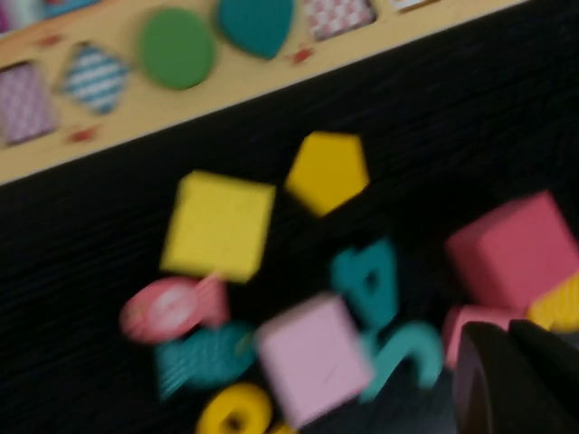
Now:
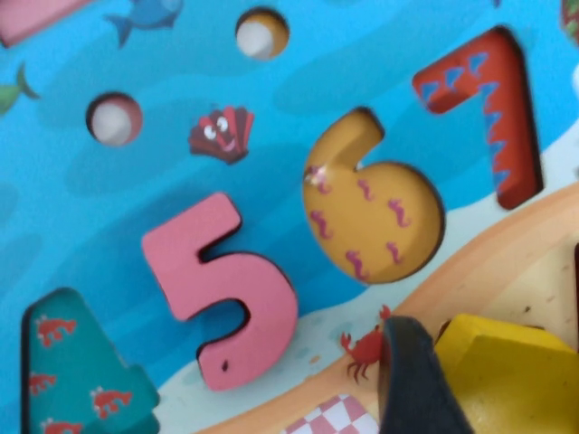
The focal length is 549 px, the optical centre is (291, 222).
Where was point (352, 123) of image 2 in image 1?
out of view
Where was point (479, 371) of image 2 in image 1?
out of view
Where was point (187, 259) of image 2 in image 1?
out of view
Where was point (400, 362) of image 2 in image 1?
on the gripper
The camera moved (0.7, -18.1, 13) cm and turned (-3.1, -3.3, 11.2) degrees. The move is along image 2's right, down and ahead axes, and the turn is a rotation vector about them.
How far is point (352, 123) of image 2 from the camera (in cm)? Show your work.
In image 1: out of view, so can't triangulate
Estimated depth ≈ 13.3 cm
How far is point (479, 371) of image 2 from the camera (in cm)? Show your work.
In image 1: out of view, so can't triangulate
Estimated depth ≈ 11.2 cm
